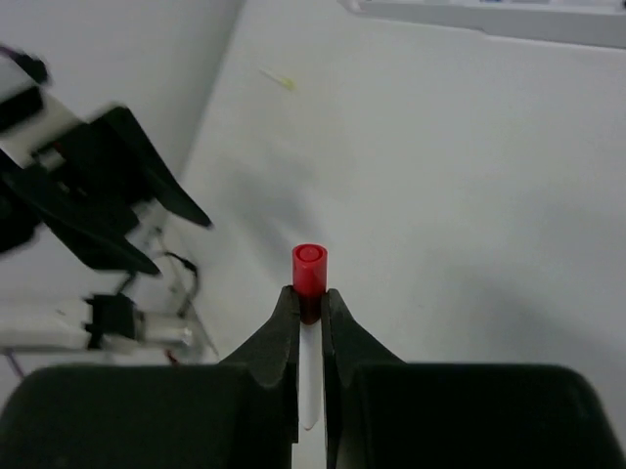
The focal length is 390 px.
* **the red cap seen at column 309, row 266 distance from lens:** 128 millimeters
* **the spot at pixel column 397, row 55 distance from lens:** 418 millimeters
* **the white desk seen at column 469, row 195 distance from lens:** 326 millimeters
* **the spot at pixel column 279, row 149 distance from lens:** 567 millimeters
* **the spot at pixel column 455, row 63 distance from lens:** 361 millimeters
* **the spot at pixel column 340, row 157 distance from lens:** 461 millimeters
